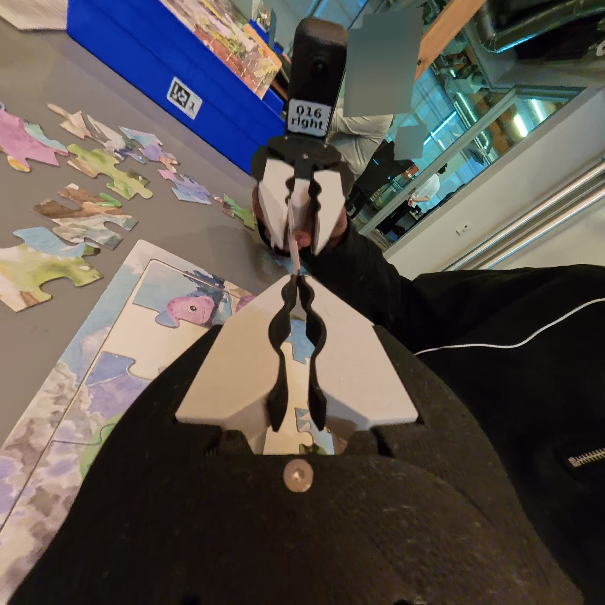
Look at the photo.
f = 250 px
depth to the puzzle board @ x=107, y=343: 14.5 cm
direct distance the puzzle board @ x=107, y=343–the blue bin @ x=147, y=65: 39.6 cm
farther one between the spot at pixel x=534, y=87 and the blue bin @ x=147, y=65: The spot at pixel x=534, y=87
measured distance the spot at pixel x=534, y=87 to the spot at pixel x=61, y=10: 416.9 cm
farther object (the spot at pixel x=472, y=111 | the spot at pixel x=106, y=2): The spot at pixel x=472, y=111
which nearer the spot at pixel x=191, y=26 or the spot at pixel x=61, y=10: The spot at pixel x=61, y=10
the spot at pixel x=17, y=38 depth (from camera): 24.6 cm
